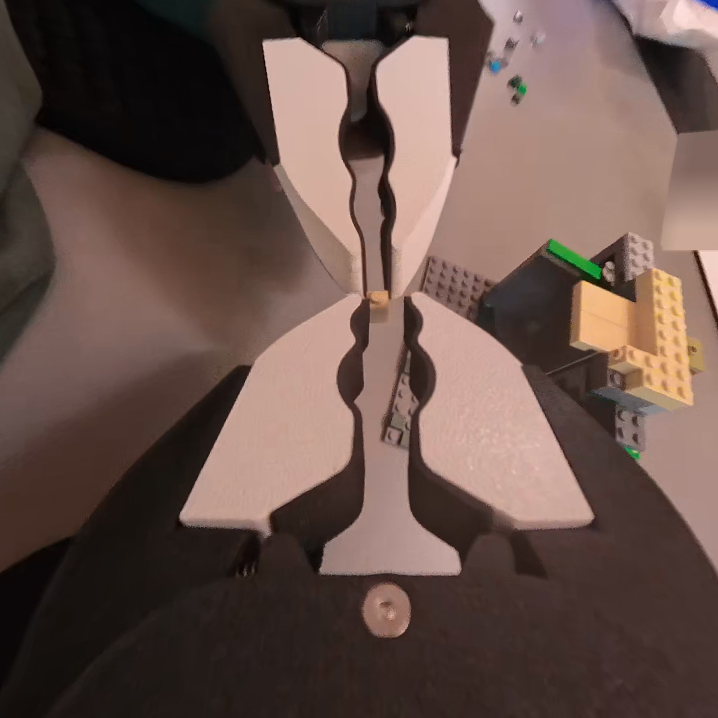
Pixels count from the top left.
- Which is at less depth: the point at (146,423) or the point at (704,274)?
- the point at (146,423)
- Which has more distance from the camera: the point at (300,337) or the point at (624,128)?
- the point at (624,128)
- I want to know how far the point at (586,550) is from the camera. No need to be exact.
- 6 centimeters
